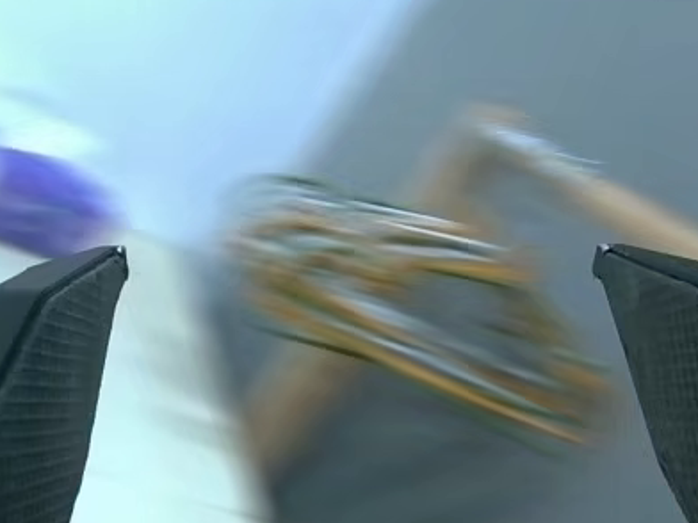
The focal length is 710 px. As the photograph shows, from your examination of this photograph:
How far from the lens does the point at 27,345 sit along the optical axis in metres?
0.069

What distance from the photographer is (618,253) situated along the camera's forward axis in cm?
10.6

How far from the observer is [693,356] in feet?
0.283

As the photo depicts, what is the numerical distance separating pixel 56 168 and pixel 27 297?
0.559m

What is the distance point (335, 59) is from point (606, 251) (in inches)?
28.95

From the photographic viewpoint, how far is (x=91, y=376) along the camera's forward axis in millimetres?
92

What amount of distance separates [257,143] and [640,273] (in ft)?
2.416

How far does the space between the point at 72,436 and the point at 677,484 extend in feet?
0.242

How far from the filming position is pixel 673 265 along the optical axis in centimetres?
9.2

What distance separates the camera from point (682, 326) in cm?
8.8

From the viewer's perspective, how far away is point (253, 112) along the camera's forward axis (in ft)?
2.589

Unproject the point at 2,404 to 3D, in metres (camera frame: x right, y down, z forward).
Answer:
(-0.032, 0.013, 0.063)

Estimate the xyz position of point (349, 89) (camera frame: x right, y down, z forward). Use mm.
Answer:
(1, -202, 818)

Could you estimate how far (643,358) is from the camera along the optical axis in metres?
0.100
